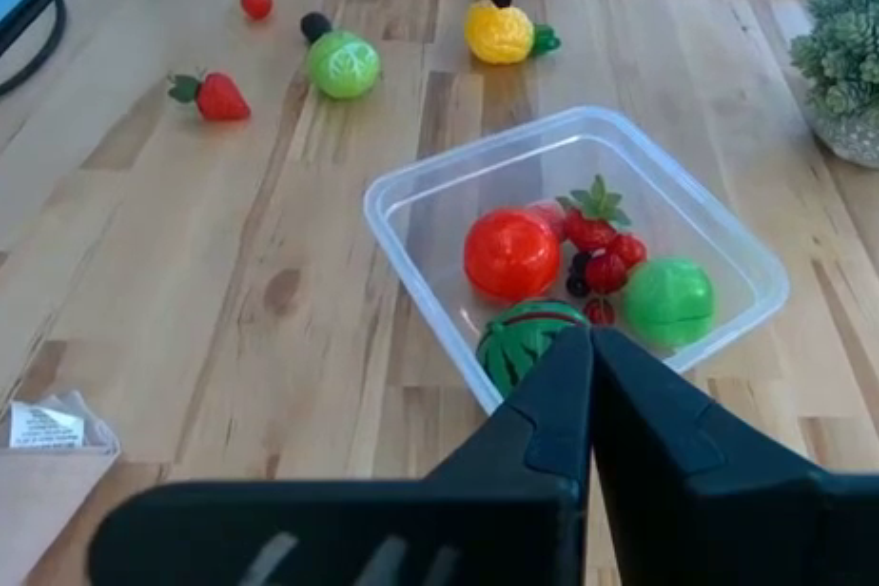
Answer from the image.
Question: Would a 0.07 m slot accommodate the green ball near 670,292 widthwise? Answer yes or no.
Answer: Yes

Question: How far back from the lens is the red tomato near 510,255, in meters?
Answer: ~0.350 m

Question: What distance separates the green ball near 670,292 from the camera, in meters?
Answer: ~0.342 m

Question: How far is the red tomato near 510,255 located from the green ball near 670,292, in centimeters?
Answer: ~9.1 cm

